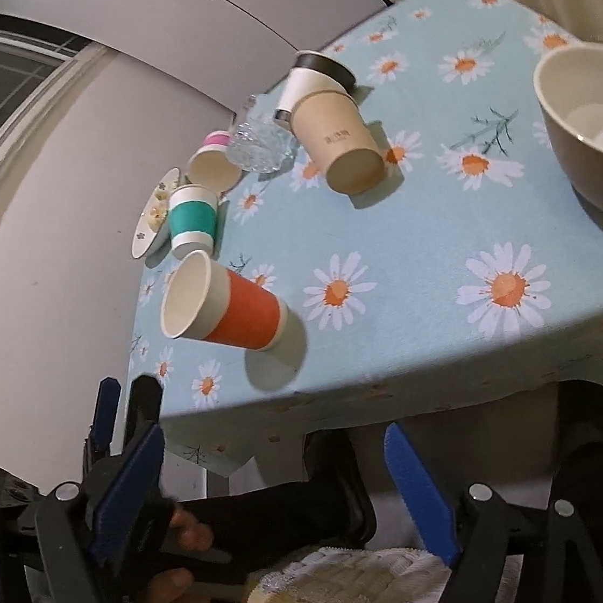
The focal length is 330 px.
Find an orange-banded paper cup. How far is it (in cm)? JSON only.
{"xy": [208, 302], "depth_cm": 23.0}
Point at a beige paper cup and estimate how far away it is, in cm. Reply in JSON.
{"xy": [328, 125], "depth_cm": 22.3}
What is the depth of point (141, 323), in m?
0.59
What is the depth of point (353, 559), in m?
0.39
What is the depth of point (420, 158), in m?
0.22
